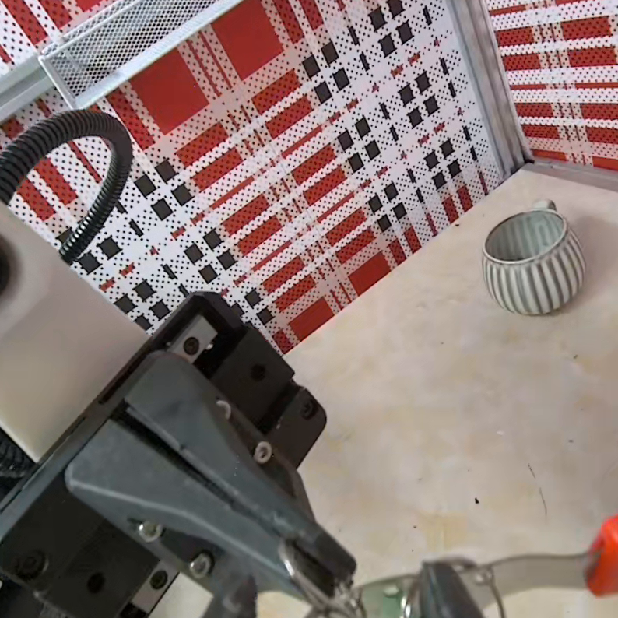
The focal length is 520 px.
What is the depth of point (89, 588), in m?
0.165
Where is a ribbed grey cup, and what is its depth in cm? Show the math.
Pixel: (516, 243)
Endpoints: (509, 218), (554, 309)
Apparent size = √((554 − 509)² + (309 − 218)²) = 102 px
Physical size ≈ 10.8 cm
Distance from the camera = focal length × physical size ÷ apparent size = 520 × 10.8 ÷ 102 = 55.1 cm
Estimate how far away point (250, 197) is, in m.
0.717
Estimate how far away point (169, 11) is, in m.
0.564
